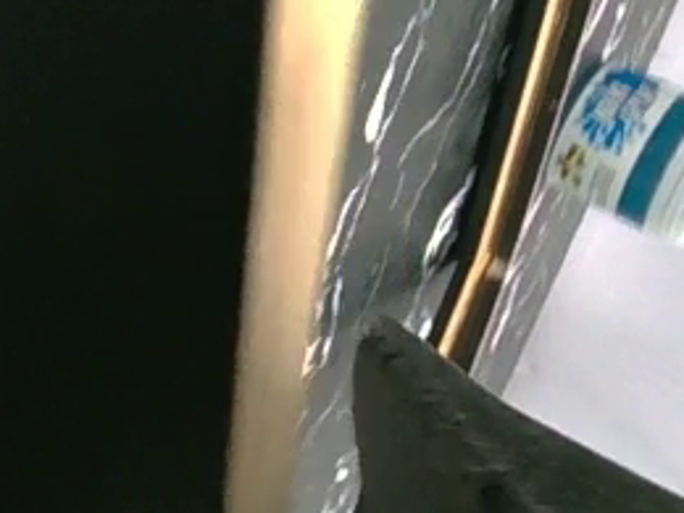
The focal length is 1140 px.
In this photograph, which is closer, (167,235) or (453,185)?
(167,235)

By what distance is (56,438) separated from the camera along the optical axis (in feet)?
0.318

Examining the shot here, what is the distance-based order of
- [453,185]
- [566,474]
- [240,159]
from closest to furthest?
1. [240,159]
2. [566,474]
3. [453,185]

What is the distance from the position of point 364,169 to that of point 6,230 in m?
0.275

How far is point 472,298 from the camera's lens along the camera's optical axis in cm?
53.0

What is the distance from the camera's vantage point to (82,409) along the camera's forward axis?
0.093 meters

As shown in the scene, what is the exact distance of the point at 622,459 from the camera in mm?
805

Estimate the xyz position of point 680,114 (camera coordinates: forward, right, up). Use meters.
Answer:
(0.523, 0.147, 0.063)

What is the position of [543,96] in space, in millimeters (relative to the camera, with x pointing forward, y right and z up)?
(470, 79, 65)

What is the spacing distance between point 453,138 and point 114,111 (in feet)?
1.145

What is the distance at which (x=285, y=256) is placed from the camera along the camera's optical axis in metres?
0.080

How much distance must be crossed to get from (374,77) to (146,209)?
0.257m

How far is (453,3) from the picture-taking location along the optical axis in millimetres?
353

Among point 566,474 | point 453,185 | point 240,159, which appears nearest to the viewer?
point 240,159

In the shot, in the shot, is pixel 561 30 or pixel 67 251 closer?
pixel 67 251

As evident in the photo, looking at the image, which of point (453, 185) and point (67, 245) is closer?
point (67, 245)

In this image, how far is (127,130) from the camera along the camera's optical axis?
0.238 ft

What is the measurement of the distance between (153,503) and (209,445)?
1.2 cm

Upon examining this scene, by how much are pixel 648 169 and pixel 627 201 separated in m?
0.019

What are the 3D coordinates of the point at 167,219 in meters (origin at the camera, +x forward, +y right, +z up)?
(0.077, -0.012, 0.003)

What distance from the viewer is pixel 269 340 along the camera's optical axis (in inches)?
3.34

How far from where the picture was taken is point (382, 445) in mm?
134

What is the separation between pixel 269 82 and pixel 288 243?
0.050 ft
